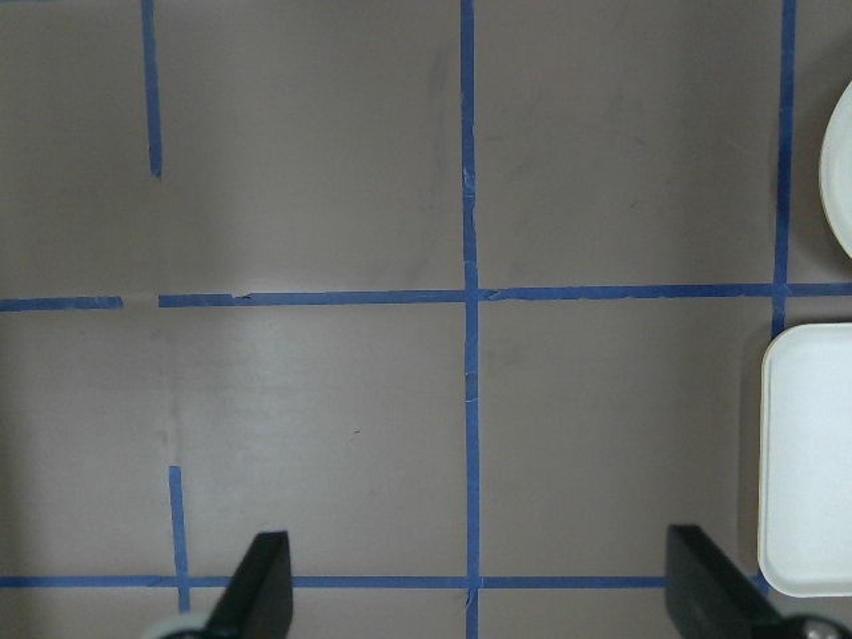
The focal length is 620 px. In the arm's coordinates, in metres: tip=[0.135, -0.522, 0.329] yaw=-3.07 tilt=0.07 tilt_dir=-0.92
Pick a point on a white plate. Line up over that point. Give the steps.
White plate: at (806, 412)
Where the gripper would land: (461, 369)
Gap right in the picture ≈ 0.269 m
Gap up in the picture ≈ -0.038 m
Picture right, in the arm's axes = (cos(yaw), sin(yaw)) = (cos(-3.07), sin(-3.07)) = (-0.997, -0.072)
Picture up, in the arm's axes = (-sin(yaw), cos(yaw)) = (0.072, -0.997)
Move = gap right · picture right + gap up · picture up = 0.269 · (-0.997, -0.072) + (-0.038) · (0.072, -0.997) = (-0.271, 0.019) m
Target = tip + move = (0.135, -0.522) + (-0.271, 0.019) = (-0.136, -0.503) m
Distance to move = √((-0.271)² + 0.019²) = 0.272 m
Lined up before moving (within 0.02 m)? 0.272 ≥ 0.02, so no
